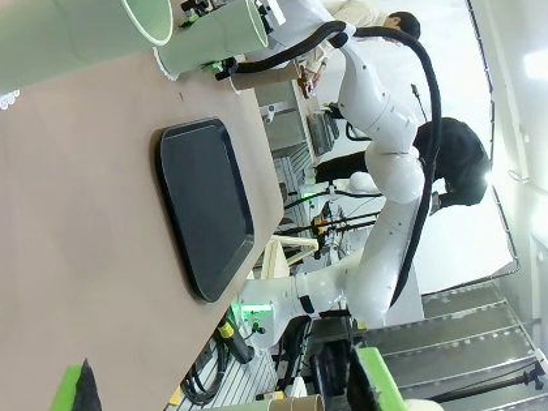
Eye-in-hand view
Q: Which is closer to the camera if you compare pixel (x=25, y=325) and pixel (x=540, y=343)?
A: pixel (x=25, y=325)
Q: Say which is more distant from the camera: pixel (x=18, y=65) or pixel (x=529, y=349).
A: pixel (x=529, y=349)
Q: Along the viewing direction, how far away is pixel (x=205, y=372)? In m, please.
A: 0.932
